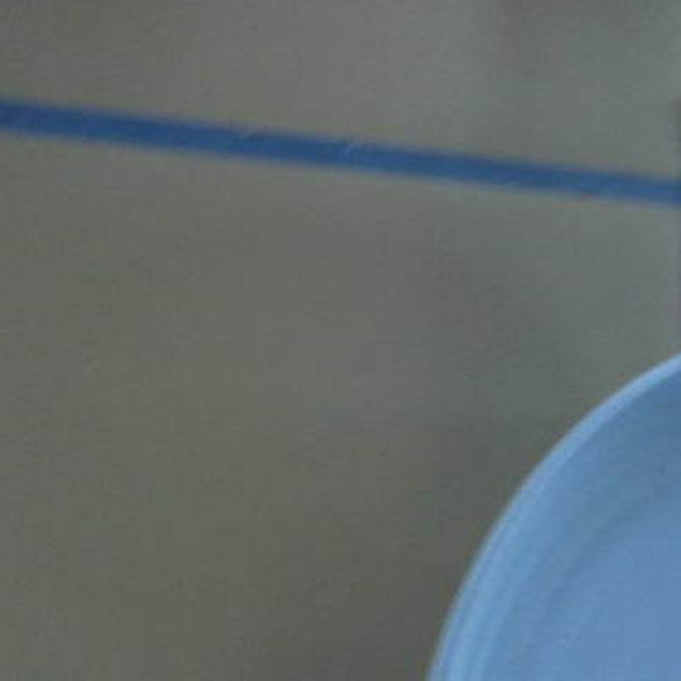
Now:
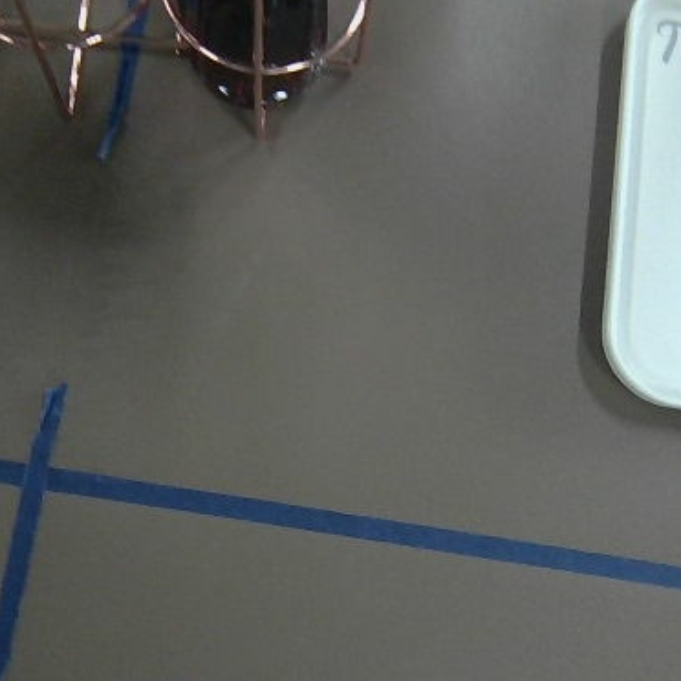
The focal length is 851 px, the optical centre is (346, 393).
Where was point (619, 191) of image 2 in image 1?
out of view
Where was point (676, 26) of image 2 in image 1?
out of view
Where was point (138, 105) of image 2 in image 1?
out of view
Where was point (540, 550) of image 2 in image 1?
out of view
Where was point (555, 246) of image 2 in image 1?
out of view
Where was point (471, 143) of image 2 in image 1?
out of view
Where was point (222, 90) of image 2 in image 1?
out of view
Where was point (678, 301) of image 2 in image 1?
out of view
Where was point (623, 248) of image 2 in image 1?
out of view
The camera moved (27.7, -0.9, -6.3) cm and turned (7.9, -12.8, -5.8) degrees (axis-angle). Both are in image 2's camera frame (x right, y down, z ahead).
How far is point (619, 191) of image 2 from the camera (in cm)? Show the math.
Same point in image 1: out of view, so can't triangulate
Depth ~ 41.1 cm
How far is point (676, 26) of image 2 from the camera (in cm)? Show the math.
Same point in image 1: out of view, so can't triangulate
Depth ~ 43.5 cm
